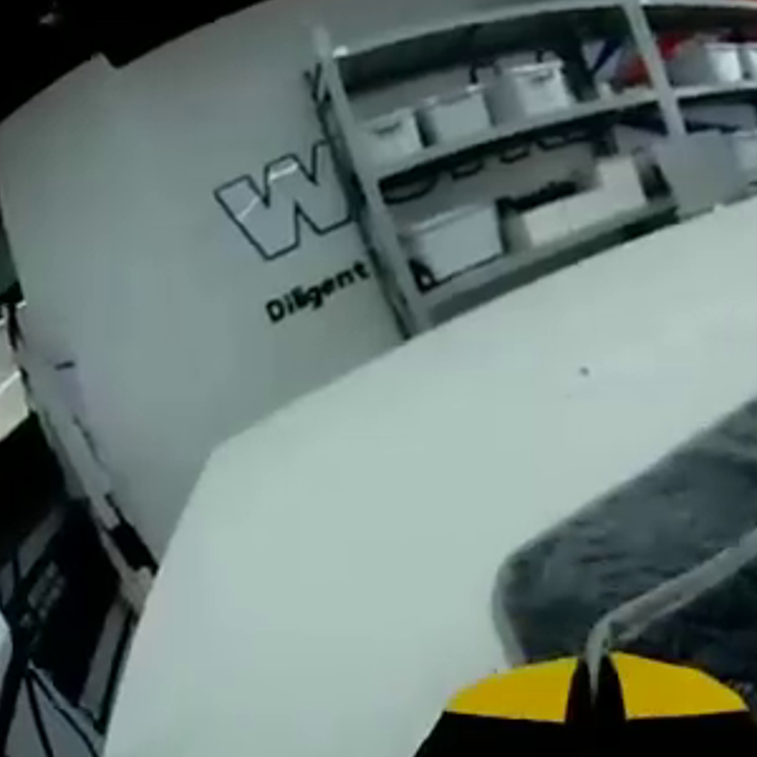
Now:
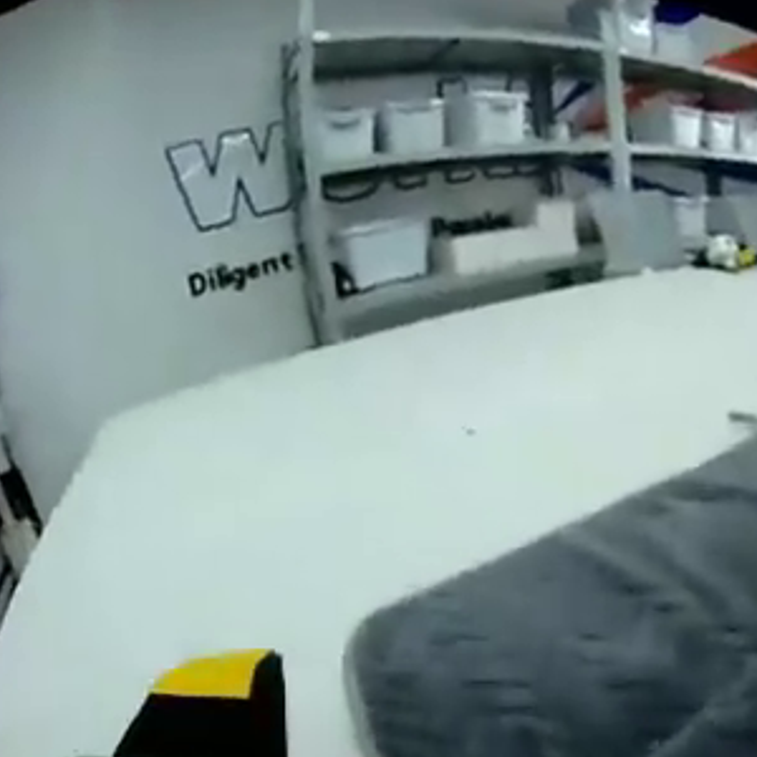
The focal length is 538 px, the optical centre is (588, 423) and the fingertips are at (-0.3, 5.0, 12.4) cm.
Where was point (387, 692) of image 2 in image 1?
[543, 624]
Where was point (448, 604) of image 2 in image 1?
[591, 532]
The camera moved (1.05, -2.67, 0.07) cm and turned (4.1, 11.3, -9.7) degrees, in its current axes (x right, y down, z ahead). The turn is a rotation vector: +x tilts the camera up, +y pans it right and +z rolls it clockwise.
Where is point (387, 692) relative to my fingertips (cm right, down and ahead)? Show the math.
Same point in image 1: (543, 624)
Lens distortion: too large to triangulate
Depth by eye ≈ 20.1 cm
Right of the camera ≈ -8.8 cm
Down from the camera ≈ 11.7 cm
Offset = (right, down, depth) - fingertips = (-8.8, 11.7, 20.1) - (-0.3, 5.0, 12.4) = (-8.5, 6.7, 7.7) cm
Would closing now pinch that exact spot? no
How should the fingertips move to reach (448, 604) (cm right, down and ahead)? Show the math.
Same point in image 1: (591, 532)
Lens distortion: too large to triangulate
Depth by eye ≈ 25.8 cm
Right of the camera ≈ -7.2 cm
Down from the camera ≈ 9.3 cm
Offset = (right, down, depth) - fingertips = (-7.2, 9.3, 25.8) - (-0.3, 5.0, 12.4) = (-6.9, 4.3, 13.4) cm
Would closing now pinch that exact spot? no
